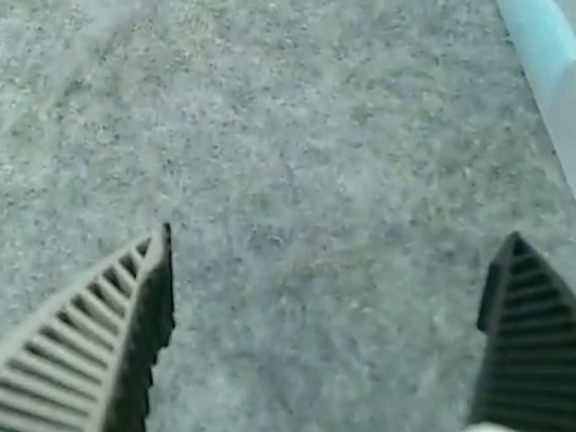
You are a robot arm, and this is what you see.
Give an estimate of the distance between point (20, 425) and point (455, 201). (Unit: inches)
Roughly 5.2 inches.
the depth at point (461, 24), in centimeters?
Roughly 19.9 centimeters.
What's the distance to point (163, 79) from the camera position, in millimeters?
Roughly 187 millimeters.
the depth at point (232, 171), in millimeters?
Roughly 182 millimeters.
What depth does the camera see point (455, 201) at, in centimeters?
Roughly 18.5 centimeters.
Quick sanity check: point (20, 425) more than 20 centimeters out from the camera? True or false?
False.
